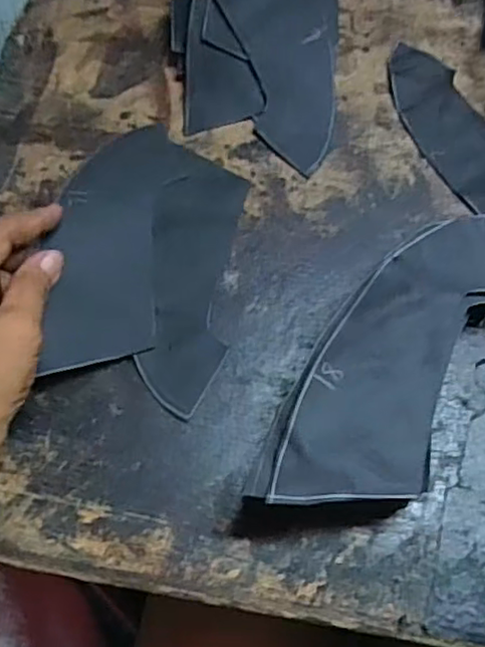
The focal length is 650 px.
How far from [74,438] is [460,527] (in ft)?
0.692

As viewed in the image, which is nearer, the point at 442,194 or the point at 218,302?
the point at 218,302

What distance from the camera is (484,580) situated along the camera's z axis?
1.038ft

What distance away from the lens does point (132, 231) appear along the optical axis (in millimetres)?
393

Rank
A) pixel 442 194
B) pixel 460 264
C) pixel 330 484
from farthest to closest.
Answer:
1. pixel 442 194
2. pixel 460 264
3. pixel 330 484

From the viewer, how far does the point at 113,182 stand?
0.405 metres

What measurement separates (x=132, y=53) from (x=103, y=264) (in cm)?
17.7

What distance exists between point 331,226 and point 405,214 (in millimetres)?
49

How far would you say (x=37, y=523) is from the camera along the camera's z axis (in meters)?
0.326

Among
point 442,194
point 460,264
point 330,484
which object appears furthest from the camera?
point 442,194

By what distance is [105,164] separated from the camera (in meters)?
0.412

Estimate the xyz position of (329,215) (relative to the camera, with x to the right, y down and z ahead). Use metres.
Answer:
(0.056, -0.068, 0.414)

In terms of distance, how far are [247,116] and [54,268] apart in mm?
171

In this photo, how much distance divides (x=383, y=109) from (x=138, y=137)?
0.168 m

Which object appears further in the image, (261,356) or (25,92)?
(25,92)

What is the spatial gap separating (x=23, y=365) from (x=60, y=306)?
52mm

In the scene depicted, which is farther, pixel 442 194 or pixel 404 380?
pixel 442 194

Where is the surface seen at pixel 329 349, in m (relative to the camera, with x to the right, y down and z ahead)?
(0.046, 0.014, 0.334)

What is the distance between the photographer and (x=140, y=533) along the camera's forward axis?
1.067 feet

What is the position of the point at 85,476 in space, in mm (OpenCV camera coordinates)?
(-82, 81, 338)

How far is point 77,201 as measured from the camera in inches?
15.33

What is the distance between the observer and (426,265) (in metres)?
0.355

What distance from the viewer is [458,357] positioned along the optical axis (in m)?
0.371
